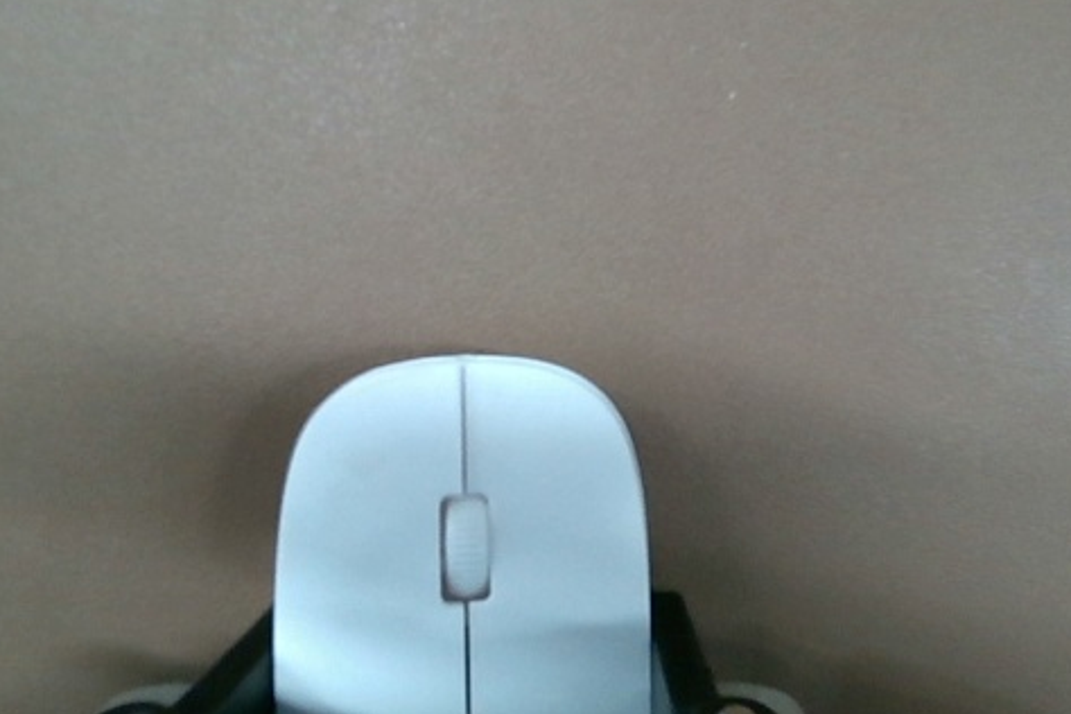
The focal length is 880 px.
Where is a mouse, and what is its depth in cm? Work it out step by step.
Location: (462, 581)
Edges: (276, 595), (649, 595)
Size in the image = 649 - 276 = 373 px
Real size ≈ 5.7 cm
Distance = focal length · real size / size in the image = 880 · 5.7 / 373 = 13.4 cm
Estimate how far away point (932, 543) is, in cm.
16.3
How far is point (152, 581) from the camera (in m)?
0.15
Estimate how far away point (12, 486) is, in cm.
14.4
